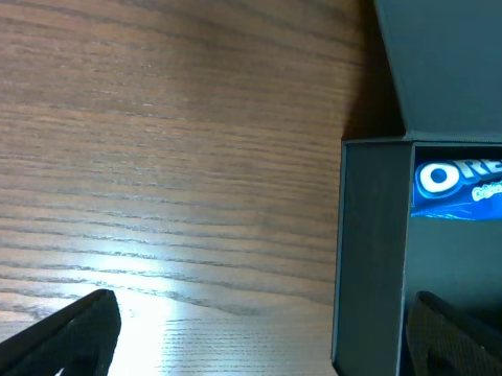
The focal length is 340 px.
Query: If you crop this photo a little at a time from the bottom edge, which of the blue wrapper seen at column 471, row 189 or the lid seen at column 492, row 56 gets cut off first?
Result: The blue wrapper
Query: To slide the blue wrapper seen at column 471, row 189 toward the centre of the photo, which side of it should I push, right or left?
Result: Right
